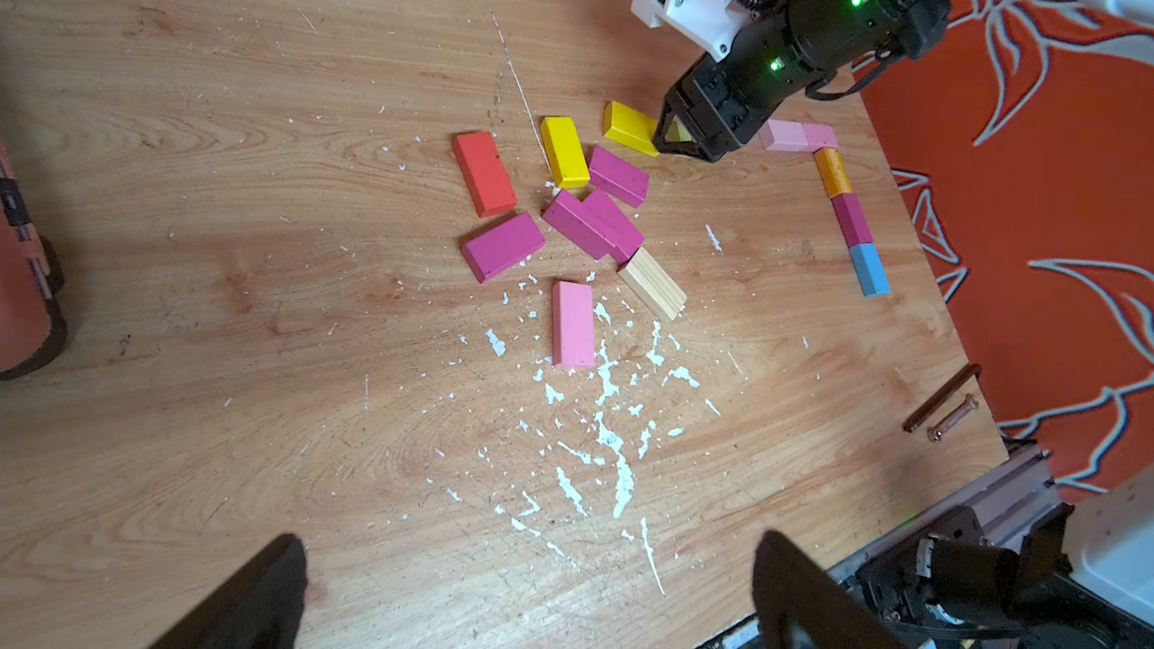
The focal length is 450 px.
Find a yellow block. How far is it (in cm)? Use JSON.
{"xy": [626, 125], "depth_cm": 42.0}
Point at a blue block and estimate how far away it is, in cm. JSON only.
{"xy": [870, 269], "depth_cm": 50.7}
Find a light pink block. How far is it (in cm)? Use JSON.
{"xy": [573, 297], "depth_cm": 34.4}
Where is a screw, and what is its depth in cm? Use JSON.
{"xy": [968, 405], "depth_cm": 52.7}
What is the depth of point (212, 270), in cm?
26.6
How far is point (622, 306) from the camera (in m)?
0.376
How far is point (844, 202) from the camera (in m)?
0.528
